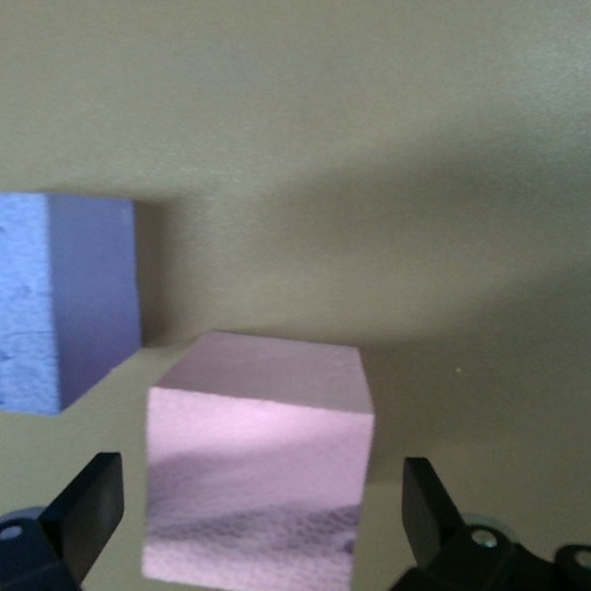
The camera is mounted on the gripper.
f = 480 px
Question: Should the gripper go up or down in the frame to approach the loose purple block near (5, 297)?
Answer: up

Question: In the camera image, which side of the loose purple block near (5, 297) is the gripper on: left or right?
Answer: right

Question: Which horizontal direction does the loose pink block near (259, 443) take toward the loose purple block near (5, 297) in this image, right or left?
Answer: left

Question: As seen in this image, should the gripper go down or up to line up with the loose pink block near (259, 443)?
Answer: up

